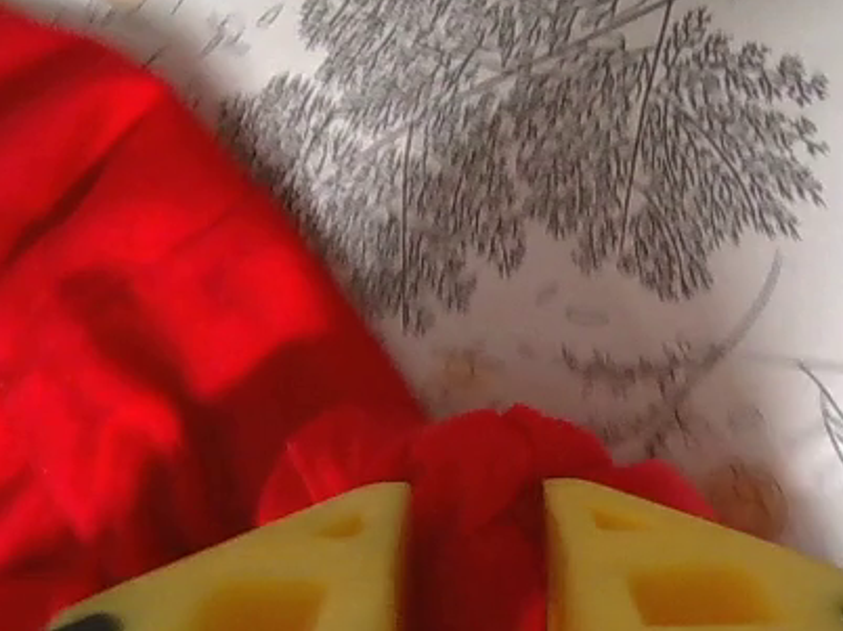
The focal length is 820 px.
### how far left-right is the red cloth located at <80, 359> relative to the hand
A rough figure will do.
left: 9 centimeters

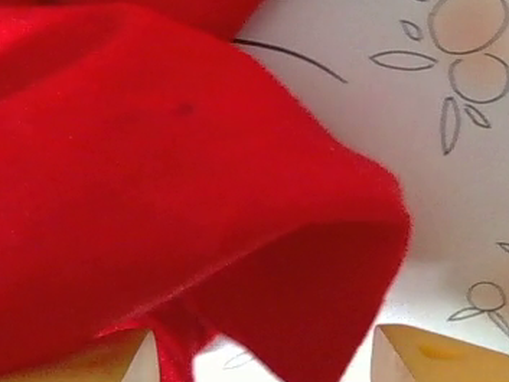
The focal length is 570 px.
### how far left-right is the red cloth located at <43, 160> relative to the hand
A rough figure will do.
left: 4 centimeters

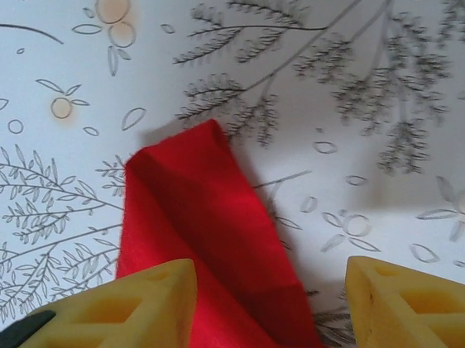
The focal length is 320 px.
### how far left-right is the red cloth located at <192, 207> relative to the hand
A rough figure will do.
left: 3 centimeters

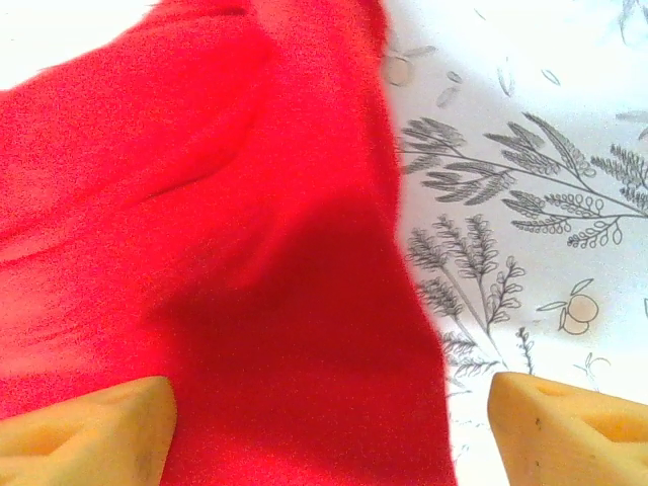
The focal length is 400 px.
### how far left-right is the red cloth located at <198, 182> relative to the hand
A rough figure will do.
left: 4 centimeters

